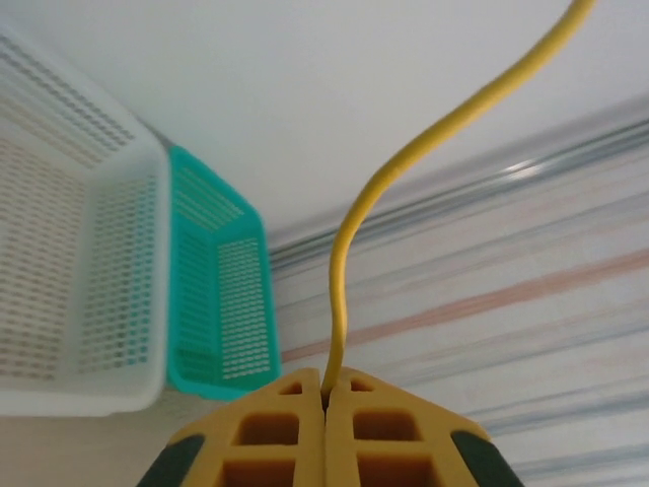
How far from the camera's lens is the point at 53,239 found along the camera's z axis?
450mm

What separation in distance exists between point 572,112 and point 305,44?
1.963ft

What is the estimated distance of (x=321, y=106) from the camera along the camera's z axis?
0.677m

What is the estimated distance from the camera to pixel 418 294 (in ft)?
2.811

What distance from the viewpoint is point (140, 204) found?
1.659ft

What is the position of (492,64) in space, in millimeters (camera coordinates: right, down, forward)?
(289, -297, 659)

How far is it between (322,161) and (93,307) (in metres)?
0.505

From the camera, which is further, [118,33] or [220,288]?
[220,288]

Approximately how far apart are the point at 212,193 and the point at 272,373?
31.7 centimetres

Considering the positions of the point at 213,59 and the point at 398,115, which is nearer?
the point at 213,59

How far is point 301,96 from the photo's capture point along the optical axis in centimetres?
65.3

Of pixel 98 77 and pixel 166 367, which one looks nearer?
pixel 166 367

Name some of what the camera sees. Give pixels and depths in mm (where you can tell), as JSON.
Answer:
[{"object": "teal basket", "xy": [217, 294], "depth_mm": 719}, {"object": "white basket", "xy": [71, 254], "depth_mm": 467}, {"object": "yellow cable", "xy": [405, 162]}]

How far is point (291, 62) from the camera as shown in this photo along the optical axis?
1.944ft

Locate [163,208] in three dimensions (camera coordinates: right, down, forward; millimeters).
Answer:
(-199, -41, 501)

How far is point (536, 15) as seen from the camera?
0.594 m

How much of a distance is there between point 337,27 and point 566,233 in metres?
0.599

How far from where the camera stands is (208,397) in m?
0.464
